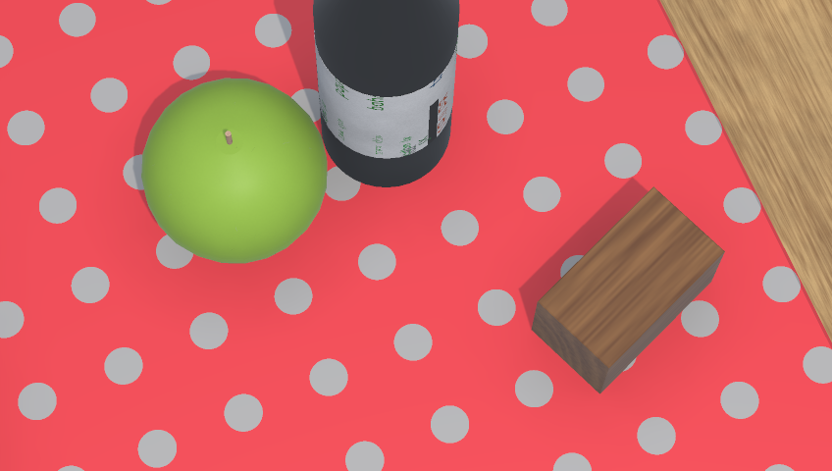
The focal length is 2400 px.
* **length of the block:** 8.4 centimetres.
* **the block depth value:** 104.1 centimetres.
